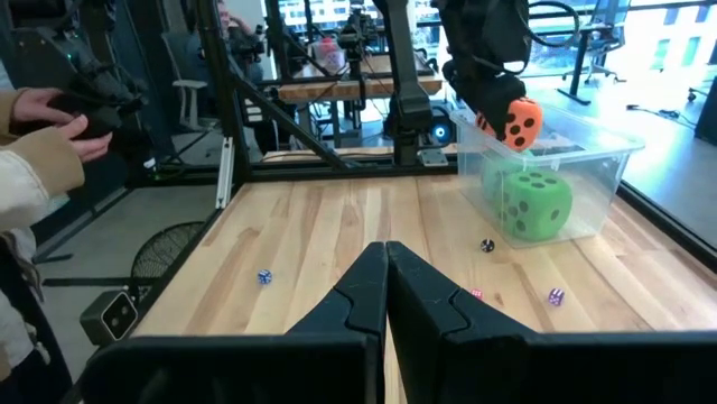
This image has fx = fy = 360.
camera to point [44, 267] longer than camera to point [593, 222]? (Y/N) Y
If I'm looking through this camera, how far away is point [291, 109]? around 183 cm
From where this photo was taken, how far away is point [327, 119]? around 322 cm
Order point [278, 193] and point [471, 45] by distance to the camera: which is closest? point [471, 45]
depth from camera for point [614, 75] around 385 cm
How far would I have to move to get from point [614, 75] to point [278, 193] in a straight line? around 444 cm
